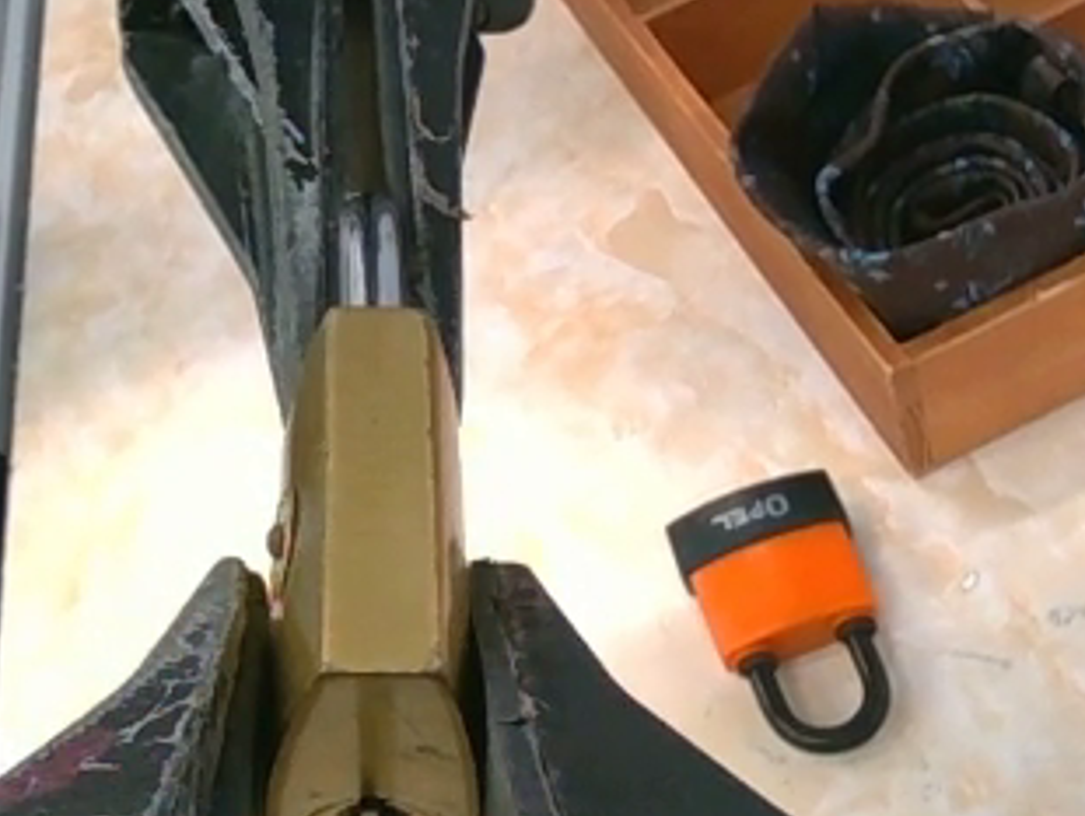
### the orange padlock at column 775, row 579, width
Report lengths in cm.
4.0 centimeters

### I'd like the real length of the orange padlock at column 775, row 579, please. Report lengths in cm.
6.9 centimeters

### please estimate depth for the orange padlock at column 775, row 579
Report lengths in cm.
38.8 centimeters

